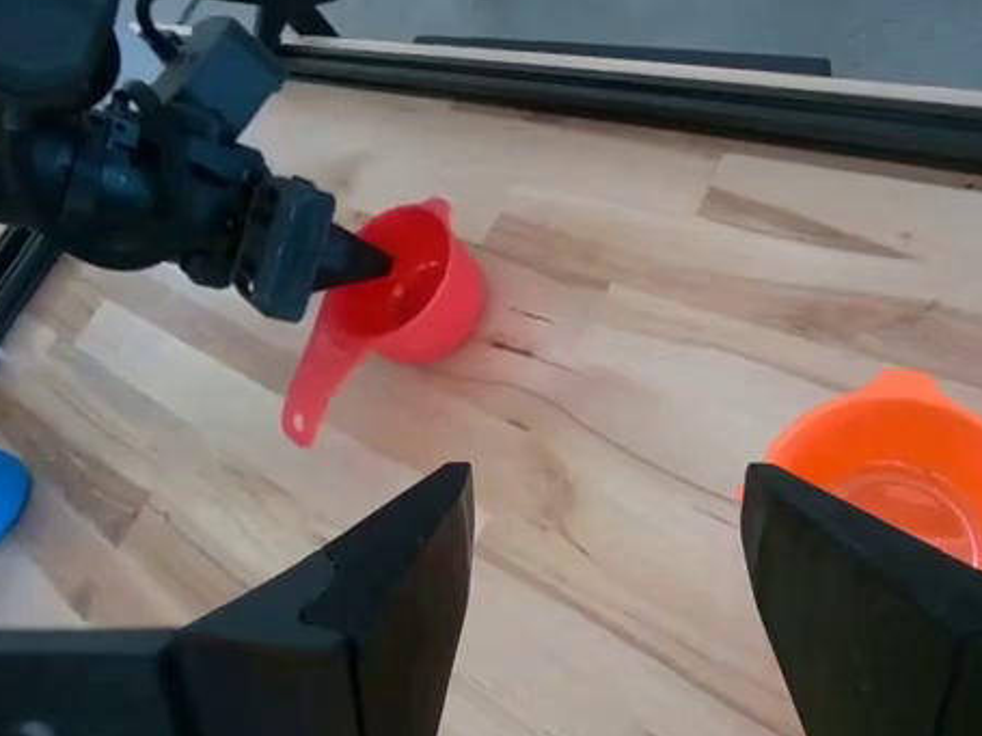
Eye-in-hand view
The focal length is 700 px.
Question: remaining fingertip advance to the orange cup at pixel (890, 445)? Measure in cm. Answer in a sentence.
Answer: For the fingertips to be even with the orange cup at pixel (890, 445), the arm must advance 11.5 cm.

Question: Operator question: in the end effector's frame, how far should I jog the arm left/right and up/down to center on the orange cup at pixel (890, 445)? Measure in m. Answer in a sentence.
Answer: In the end effector's frame, pointing the fingers straight at the orange cup at pixel (890, 445) calls for a shift of 0.104 m right and 0.048 m down.

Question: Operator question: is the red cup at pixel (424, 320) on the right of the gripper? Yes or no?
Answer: no

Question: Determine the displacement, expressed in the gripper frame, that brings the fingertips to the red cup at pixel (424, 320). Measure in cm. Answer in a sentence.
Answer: Measured from the fingertips in the tool frame, the red cup at pixel (424, 320) lies 7.2 cm left, 4.0 cm down and 23.8 cm forward.

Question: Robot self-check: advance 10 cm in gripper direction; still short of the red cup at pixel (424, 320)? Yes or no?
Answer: yes

